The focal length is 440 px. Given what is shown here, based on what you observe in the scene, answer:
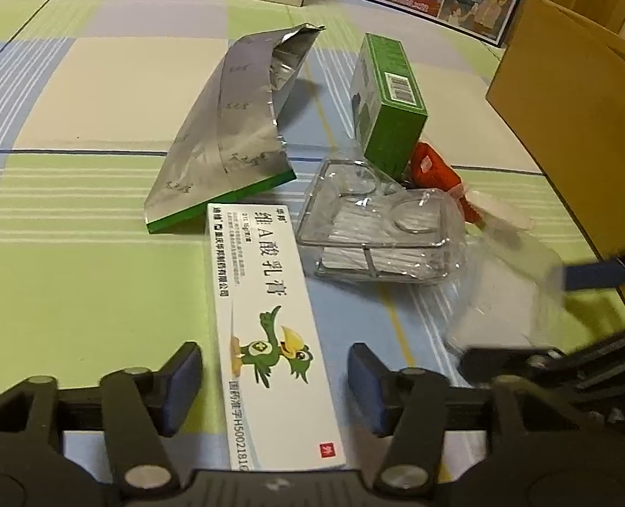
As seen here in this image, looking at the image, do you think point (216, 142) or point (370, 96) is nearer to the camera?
point (216, 142)

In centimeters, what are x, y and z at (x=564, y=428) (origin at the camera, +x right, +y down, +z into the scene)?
(5.4, 3.7, 7.6)

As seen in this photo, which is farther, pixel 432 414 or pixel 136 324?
pixel 136 324

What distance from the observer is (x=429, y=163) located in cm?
26.4

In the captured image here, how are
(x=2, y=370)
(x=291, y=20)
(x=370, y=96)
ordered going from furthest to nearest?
1. (x=291, y=20)
2. (x=370, y=96)
3. (x=2, y=370)

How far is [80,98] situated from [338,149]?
7.91 inches

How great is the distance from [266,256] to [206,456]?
0.086m

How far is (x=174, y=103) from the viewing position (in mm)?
301

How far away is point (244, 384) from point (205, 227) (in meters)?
0.116

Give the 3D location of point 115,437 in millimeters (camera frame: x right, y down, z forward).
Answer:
(-35, 34, 69)

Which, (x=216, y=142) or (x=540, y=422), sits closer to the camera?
(x=540, y=422)

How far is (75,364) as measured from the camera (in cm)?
16.8

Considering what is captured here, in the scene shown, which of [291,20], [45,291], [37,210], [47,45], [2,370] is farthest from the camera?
[291,20]

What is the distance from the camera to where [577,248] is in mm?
304

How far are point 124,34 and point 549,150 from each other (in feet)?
1.334

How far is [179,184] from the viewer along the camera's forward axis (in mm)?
218

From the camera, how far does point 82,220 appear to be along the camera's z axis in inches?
8.61

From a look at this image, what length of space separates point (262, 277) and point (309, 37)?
0.202m

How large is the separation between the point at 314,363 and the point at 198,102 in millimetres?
171

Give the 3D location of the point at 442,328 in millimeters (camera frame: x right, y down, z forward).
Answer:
(70, 40, 224)

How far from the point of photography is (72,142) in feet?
0.833

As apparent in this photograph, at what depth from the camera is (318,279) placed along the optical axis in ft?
0.750

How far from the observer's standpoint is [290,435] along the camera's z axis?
0.437 feet
